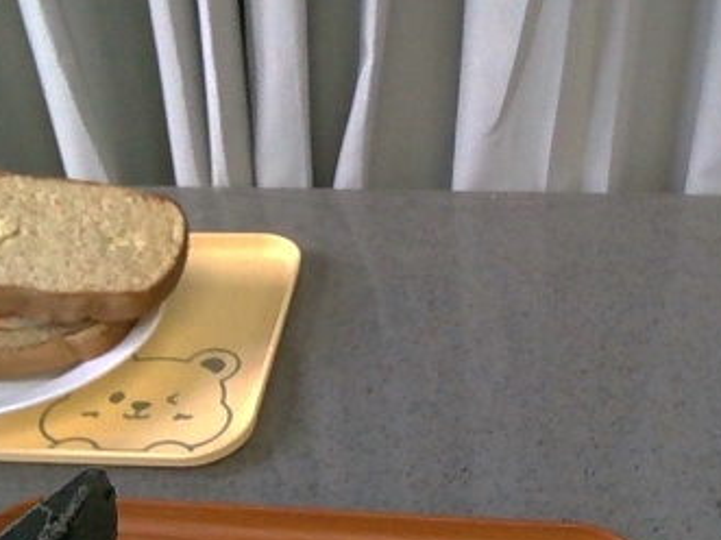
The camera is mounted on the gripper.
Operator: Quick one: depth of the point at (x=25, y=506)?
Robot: Approx. 426 mm
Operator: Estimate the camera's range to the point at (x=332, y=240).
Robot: Approx. 637 mm
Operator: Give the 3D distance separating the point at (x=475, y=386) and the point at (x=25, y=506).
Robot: Approx. 242 mm
